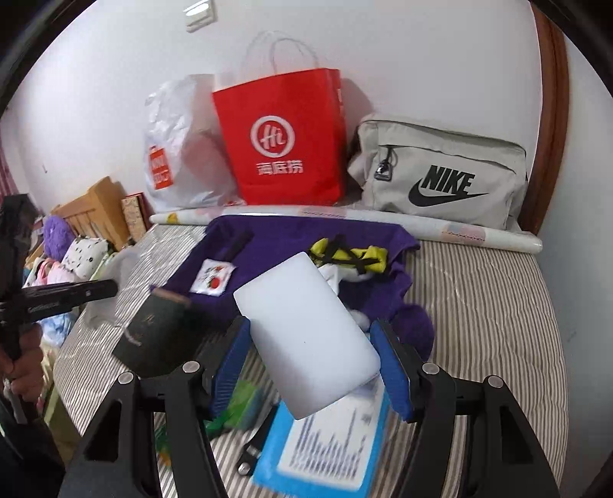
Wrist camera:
How far is the spot at pixel (x=378, y=155) from me, looking through this camera?
A) 79 mm B) 172 mm C) 36 mm D) 375 mm
Answer:
D) 375 mm
Depth estimate for the spot at pixel (x=458, y=418), please.
A) 77 mm B) 255 mm C) 171 mm D) 115 mm
Answer:
C) 171 mm
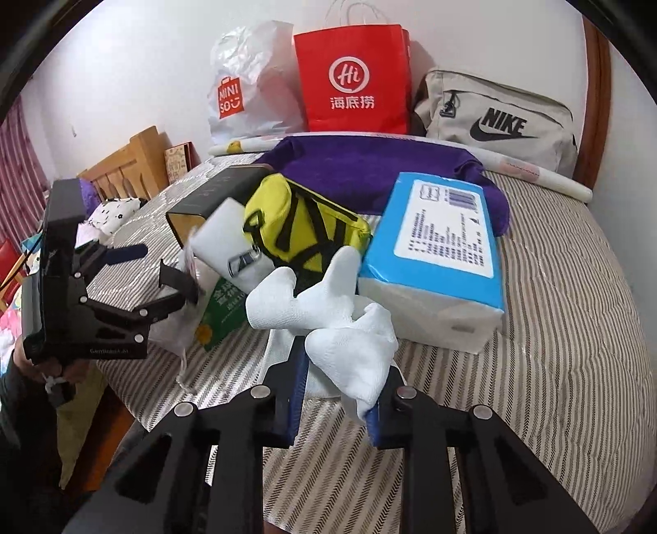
How far is the spot at pixel (x=477, y=348) from me, looking through this camera?
A) 80 mm B) 150 mm
Answer:
B) 150 mm
Depth estimate for the spot at pixel (x=336, y=336), please.
A) 47 mm B) 186 mm C) 24 mm D) 93 mm
Answer:
D) 93 mm
